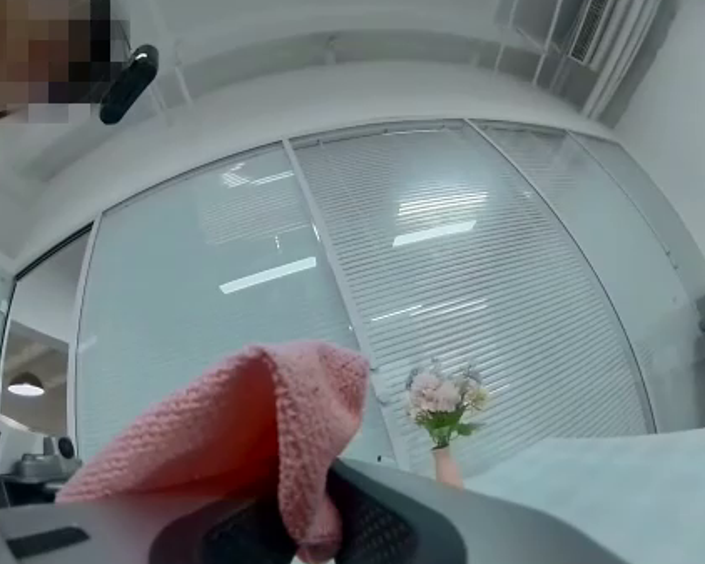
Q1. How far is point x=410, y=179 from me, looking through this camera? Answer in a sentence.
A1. Point x=410, y=179 sits 43.6 in from the camera.

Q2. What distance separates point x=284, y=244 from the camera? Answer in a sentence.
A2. The camera is separated from point x=284, y=244 by 35.3 in.

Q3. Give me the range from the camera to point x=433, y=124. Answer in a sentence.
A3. In this image, the depth of point x=433, y=124 is roughly 55.3 in.

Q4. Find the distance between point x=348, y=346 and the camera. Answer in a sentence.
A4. In camera coordinates, point x=348, y=346 has a depth of 28.0 in.

